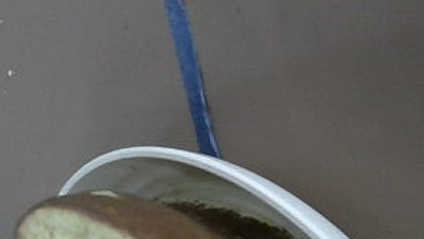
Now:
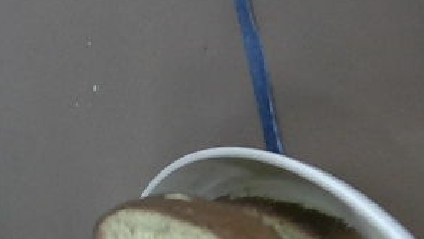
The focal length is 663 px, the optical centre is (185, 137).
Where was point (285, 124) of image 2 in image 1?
[217, 116]
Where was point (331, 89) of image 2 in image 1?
[270, 75]
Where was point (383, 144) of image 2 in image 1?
[332, 142]
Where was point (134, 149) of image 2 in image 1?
[55, 142]
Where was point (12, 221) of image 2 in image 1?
out of view
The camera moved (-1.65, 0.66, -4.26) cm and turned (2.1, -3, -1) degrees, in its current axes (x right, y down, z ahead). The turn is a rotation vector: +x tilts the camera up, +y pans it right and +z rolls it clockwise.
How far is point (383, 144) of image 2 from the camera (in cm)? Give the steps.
Match in image 1: (332, 142)
Lens distortion: small
Corrected for the turn = (332, 142) rotated by (-2.1, 3, 1) degrees = (369, 169)
Parallax in y = 169 - 144 = 25 px
Pixels from centre = 169 - 137 = 32 px
Depth = (focal length * move down - pixels from centre * move ahead) / parallax = (663 * 0.66 - 32 * (-4.26)) / 25 = (437.58 - (-136.32)) / 25 = 573.9 / 25 = 23.0 cm
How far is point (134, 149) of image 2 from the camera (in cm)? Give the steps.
Match in image 1: (55, 142)
Lens distortion: small
Corrected for the turn = (55, 142) rotated by (-2.1, 3, 1) degrees = (90, 164)
Parallax in x = 90 - 134 = -44 px
Pixels from centre = 90 - 185 = -95 px
Depth = (focal length * move right - pixels from centre * move ahead) / parallax = (663 * (-1.65) - (-95) * (-4.26)) / (-44) = (-1093.95 - 404.7) / (-44) = -1498.65 / (-44) = 34.1 cm
